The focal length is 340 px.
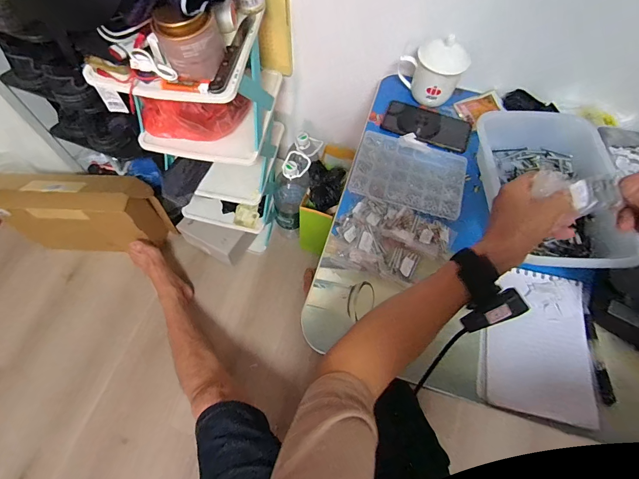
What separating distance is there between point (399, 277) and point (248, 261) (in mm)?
627

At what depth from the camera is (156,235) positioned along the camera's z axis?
1.017 metres

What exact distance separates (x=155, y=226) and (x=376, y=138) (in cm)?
71.1

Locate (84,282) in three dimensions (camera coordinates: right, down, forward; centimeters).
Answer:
(-69.9, 12.9, 101.7)

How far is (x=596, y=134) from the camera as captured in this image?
58.5 centimetres

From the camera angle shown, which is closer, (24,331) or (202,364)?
(202,364)

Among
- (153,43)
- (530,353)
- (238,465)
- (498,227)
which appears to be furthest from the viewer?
(238,465)

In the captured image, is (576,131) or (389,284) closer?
(389,284)

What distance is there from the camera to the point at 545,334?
1.621 feet

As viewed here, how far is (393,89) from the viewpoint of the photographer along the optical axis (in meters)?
0.702

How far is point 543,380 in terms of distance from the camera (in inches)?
18.49

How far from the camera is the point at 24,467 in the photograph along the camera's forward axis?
820mm

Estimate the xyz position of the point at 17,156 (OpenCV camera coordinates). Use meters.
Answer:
(-0.870, -0.239, 0.985)

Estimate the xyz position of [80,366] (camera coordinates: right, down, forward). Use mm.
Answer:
(-651, 346, 933)

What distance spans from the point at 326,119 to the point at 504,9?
18.58 inches

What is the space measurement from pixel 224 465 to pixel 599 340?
644 mm

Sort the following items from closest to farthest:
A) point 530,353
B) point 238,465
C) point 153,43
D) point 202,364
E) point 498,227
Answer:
point 498,227 → point 530,353 → point 153,43 → point 238,465 → point 202,364

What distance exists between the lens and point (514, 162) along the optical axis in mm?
643

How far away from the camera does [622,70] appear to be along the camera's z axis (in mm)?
532

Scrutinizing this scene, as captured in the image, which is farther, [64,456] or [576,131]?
[64,456]

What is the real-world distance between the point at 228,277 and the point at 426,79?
0.740m

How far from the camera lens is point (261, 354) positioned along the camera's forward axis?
0.949 metres

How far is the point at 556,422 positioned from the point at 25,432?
3.767 feet
